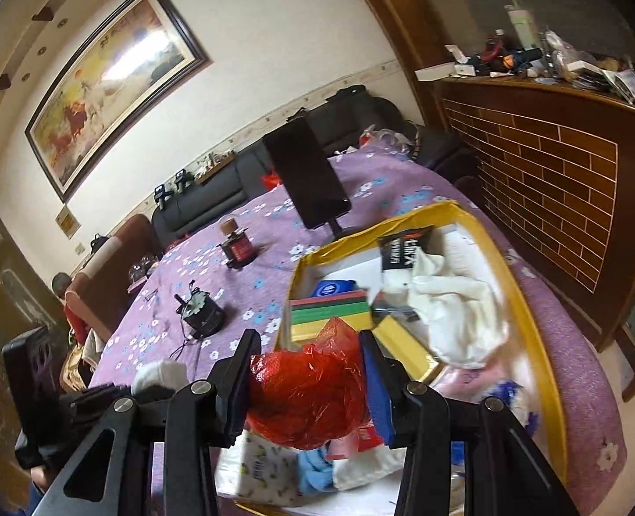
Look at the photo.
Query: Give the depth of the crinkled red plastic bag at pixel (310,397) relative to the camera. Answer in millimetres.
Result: 94 mm
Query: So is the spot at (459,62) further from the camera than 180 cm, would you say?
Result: no
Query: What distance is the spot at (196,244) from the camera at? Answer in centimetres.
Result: 81.6 cm
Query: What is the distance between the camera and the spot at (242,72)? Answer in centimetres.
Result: 144.0 cm
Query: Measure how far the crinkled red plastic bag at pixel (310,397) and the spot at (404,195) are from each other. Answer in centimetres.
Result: 39.0 cm
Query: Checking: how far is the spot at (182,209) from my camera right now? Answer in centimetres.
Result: 165.5 cm
